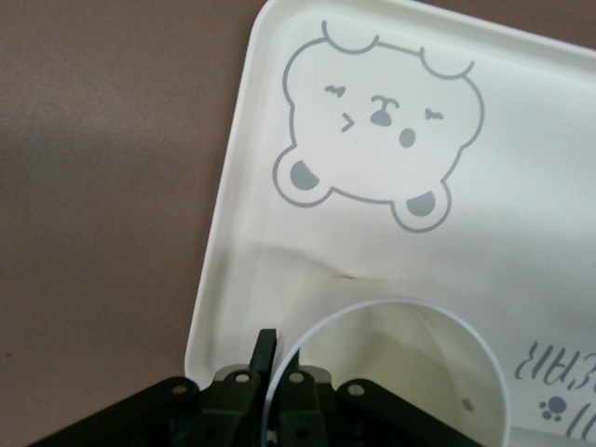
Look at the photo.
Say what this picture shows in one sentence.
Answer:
A black gripper has its fingers at the edge of a white cup over a white tray decorated with a cartoon bear.
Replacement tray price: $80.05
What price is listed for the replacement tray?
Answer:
$80.05
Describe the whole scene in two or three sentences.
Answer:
A black gripper is at the rim of a white cup near the bottom of the view. Behind the cup is a white tray with rounded corners, printed with a grey cartoon bear face that appears upside down, plus some lettering and a paw print. The tray rests on a plain brown surface.
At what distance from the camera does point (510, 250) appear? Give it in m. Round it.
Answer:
0.19
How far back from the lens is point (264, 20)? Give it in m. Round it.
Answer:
0.16
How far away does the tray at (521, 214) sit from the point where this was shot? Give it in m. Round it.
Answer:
0.19
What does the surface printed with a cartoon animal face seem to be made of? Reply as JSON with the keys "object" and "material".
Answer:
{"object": "tray", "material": "plastic"}
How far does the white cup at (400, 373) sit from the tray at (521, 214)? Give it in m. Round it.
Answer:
0.11
